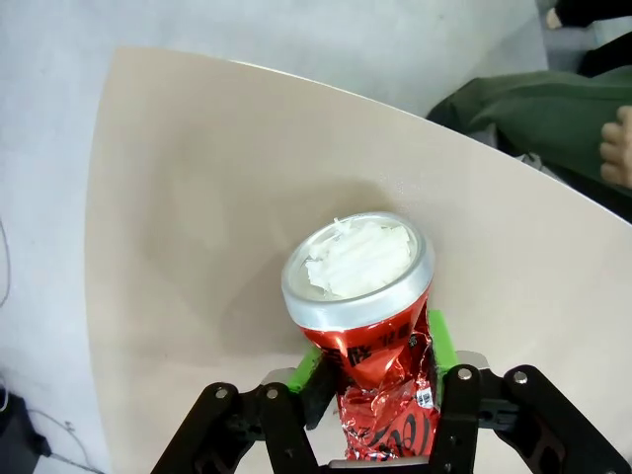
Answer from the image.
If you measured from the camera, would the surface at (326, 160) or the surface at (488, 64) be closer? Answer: The surface at (326, 160)
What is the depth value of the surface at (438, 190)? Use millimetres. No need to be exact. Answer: About 138 mm
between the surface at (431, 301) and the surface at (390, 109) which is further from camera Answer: The surface at (431, 301)
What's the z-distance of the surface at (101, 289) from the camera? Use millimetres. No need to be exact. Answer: About 138 mm
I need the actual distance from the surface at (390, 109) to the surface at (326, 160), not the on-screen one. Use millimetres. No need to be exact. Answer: About 31 mm
